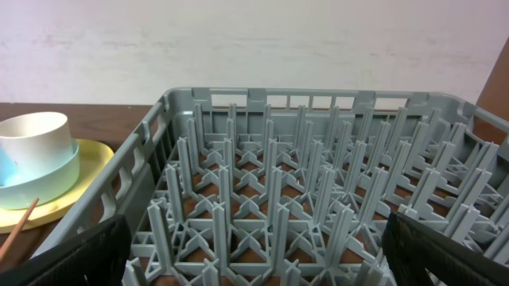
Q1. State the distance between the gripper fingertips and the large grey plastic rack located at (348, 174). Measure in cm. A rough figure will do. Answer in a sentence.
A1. From the fingertips, the distance to the large grey plastic rack located at (348, 174) comes to 27 centimetres.

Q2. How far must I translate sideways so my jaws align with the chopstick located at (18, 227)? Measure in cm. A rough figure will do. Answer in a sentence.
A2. The sideways correction needed to align the end effector with the chopstick located at (18, 227) is 24 centimetres to the left.

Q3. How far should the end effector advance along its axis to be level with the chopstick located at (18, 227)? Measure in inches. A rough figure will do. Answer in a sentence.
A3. Only counting the approach direction, the chopstick located at (18, 227) is forward of the fingertip plane by 5 inches.

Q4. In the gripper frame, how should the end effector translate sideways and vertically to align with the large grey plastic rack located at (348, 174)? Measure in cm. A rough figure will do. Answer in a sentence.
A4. To line the gripper up with the large grey plastic rack located at (348, 174) in its own frame, it should move 12 centimetres to the right and 11 centimetres down.

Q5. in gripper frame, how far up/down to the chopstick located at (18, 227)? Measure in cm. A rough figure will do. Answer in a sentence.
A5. The up/down move of the end effector in its own frame that lines it up with the chopstick located at (18, 227) is 12 centimetres down.

